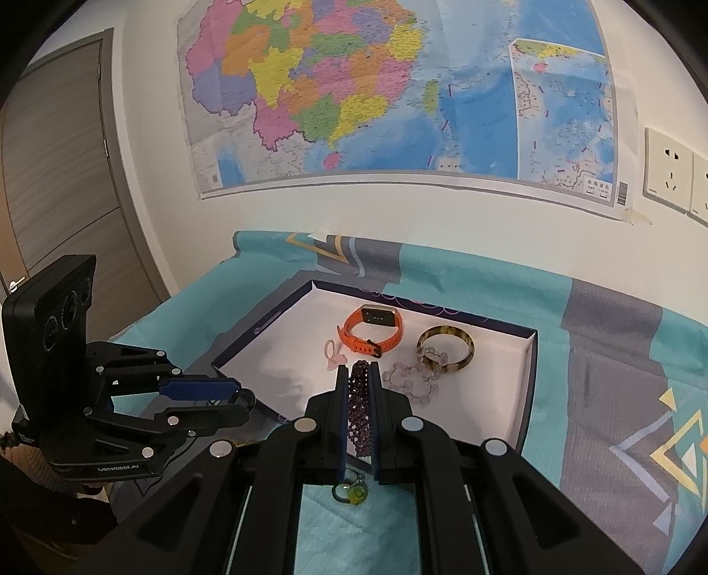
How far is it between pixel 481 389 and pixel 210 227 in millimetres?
803

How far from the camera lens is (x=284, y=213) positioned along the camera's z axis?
0.512 meters

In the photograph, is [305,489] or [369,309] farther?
[369,309]

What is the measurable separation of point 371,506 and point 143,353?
0.208m

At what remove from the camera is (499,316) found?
11.85 inches

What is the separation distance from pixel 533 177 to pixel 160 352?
1.370 ft

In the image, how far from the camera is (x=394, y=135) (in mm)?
313

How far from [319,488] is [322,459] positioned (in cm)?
14.8

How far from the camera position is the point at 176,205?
2.576 ft

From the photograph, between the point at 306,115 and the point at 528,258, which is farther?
the point at 306,115

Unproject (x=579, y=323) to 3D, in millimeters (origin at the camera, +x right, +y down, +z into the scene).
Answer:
(303, 24, 274)

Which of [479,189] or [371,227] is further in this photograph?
[371,227]

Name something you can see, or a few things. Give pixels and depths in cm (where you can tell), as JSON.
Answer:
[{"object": "door", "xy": [58, 177]}, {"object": "purple beaded bracelet", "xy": [357, 407]}, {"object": "map", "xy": [398, 97], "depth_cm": 27.6}]

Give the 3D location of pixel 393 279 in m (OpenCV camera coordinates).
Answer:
(0.060, -0.041, 0.421)

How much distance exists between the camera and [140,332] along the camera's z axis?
38.2 cm

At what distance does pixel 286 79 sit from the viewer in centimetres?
32.6

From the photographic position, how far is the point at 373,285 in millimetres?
415

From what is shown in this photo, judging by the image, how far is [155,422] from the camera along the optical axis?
11.2 cm
